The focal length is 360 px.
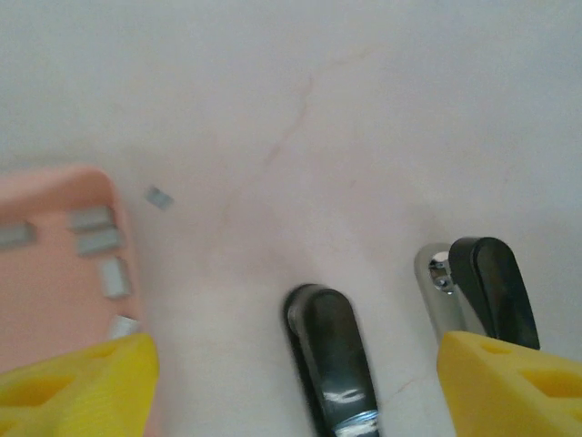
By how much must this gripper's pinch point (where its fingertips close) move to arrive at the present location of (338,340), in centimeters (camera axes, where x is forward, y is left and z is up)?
(8.1, -2.1, -2.5)

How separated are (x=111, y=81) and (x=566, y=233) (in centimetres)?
36.5

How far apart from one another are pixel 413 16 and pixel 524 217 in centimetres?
20.0

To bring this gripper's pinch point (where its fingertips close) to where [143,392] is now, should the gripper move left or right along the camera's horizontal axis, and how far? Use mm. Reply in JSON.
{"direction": "left", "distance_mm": 38}

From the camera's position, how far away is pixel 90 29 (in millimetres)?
280

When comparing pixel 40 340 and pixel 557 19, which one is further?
pixel 557 19

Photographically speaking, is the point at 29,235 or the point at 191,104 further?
the point at 191,104

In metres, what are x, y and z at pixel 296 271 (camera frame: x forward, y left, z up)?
(0.240, -0.004, -0.036)

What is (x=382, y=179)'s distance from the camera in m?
0.268

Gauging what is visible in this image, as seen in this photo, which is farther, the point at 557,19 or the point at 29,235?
the point at 557,19

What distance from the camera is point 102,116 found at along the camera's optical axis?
10.16 inches

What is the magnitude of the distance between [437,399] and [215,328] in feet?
0.483

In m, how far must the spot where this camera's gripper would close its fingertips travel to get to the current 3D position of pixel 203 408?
0.148

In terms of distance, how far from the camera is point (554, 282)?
25.7 centimetres

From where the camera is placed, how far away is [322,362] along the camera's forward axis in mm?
171

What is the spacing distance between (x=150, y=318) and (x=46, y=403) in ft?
0.556

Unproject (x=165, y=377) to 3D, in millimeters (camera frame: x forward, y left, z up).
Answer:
(211, 75, -95)

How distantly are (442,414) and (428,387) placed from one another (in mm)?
17

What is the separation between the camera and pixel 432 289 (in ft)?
0.800

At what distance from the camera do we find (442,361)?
93 mm

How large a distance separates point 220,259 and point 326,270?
71 millimetres

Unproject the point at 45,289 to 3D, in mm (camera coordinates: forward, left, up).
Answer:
(217, 150, -44)

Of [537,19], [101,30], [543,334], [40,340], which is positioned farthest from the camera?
[537,19]

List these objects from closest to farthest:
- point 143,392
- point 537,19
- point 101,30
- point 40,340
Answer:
point 143,392 < point 40,340 < point 101,30 < point 537,19

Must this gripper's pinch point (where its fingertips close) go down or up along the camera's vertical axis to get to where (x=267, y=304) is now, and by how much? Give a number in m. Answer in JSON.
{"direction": "down", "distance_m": 0.021}

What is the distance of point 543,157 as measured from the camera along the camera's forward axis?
11.42 inches

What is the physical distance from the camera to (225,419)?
0.208 m
